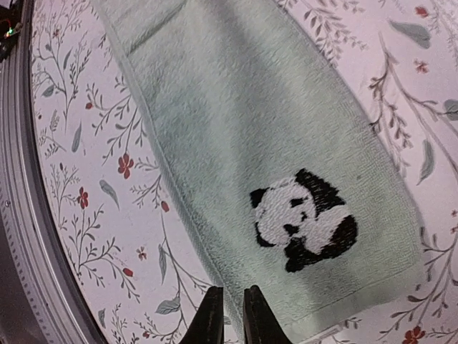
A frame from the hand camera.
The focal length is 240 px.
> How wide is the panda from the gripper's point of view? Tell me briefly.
Roughly 5.6 cm.
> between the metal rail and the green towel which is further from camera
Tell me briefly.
Looks like the metal rail.
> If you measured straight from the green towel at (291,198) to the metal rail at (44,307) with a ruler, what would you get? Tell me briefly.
Approximately 34.1 cm.
